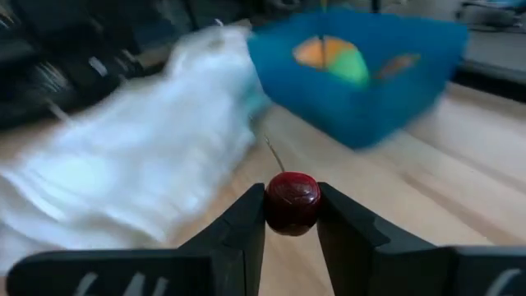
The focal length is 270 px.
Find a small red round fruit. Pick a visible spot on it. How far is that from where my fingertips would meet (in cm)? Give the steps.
Where the fingertips would meet: at (294, 193), depth ≈ 10.9 cm
Small red round fruit: at (292, 201), depth ≈ 8.8 cm
Forward = object depth − fingertip depth = 8.8 − 10.9 = -2.1 cm
Right of the fingertips ≈ -0.2 cm
Down from the fingertips ≈ -0.1 cm
Total distance = √(forward² + right² + down²) = √((-2.1)² + (-0.2)² + (-0.1)²) = 2.1 cm
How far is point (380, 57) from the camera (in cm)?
29.5
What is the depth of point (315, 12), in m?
0.331
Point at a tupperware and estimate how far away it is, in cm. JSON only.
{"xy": [371, 115], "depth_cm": 19.4}
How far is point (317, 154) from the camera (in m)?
0.231
